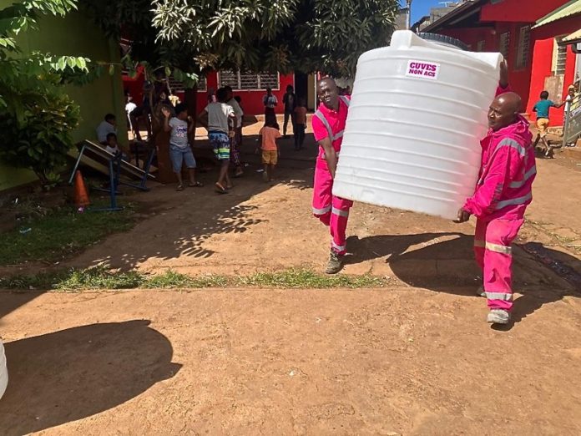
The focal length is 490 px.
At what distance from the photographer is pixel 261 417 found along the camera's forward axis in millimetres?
2607

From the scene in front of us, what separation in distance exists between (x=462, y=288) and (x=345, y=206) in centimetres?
123

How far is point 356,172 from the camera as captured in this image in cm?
352

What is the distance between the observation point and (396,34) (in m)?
3.29

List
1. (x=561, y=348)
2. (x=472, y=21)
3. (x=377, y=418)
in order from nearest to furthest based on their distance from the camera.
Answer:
(x=377, y=418), (x=561, y=348), (x=472, y=21)

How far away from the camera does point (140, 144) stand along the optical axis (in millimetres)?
12688

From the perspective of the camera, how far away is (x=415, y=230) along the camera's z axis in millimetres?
5727

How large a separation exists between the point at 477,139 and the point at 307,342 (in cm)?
182

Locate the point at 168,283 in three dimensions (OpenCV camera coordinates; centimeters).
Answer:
(-108, 58, 438)

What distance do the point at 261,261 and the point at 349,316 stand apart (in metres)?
1.45

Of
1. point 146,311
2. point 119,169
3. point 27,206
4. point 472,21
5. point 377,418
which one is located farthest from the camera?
point 472,21

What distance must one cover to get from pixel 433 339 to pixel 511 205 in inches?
43.7

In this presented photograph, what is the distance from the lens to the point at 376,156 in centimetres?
342

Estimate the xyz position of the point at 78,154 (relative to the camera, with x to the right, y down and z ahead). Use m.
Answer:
(-3.41, -1.03, 7.95)

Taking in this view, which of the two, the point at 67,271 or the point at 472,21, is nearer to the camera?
the point at 67,271

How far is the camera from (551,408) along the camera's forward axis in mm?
2627

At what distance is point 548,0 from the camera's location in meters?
14.8

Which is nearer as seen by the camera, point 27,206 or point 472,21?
point 27,206

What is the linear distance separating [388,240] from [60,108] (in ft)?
15.7

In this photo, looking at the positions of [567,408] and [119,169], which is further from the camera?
[119,169]

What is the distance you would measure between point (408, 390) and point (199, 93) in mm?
19065

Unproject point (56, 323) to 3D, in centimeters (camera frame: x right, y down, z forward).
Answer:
(-175, 79, 368)

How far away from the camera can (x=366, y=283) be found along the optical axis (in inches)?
170
